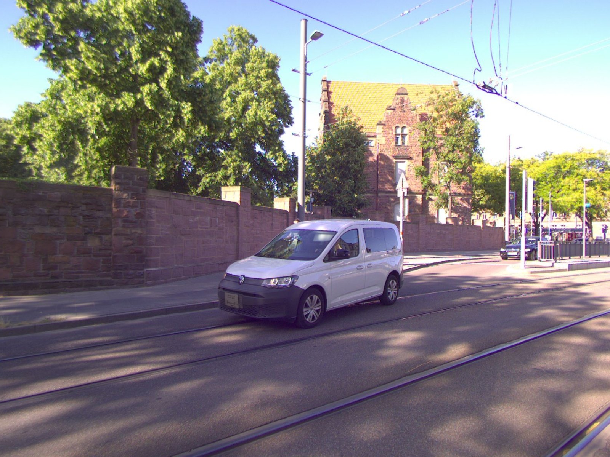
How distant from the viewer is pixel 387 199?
1710 inches

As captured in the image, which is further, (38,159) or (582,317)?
(38,159)

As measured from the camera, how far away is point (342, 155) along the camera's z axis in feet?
85.9

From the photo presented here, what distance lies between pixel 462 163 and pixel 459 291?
31.5 meters

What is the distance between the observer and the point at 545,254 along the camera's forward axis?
17803 millimetres

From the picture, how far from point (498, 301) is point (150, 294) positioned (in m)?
7.55

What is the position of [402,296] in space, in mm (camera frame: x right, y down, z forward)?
(2249, 1491, 8607)

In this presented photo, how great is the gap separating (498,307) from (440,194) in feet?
110

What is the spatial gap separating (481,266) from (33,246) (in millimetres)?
15534

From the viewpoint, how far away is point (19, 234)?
308 inches

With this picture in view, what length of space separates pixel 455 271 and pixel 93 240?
11.9 m

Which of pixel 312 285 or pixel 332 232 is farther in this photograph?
pixel 332 232

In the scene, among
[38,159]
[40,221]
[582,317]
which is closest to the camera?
[582,317]

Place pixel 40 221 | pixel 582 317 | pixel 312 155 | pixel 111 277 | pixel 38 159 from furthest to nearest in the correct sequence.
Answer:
pixel 312 155
pixel 38 159
pixel 111 277
pixel 40 221
pixel 582 317

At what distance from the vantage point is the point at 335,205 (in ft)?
82.8

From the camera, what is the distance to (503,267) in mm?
15704

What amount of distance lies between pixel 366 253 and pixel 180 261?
5.51 m

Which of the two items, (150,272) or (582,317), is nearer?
(582,317)

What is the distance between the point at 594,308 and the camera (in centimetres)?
773

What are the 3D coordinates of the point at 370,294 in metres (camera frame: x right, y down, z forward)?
(1.31, 1.28, 7.55)

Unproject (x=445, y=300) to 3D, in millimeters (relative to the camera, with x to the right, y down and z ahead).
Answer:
(3152, 1560, 8415)

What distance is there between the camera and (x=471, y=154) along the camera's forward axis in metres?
37.9

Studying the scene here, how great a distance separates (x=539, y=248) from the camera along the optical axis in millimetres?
18529
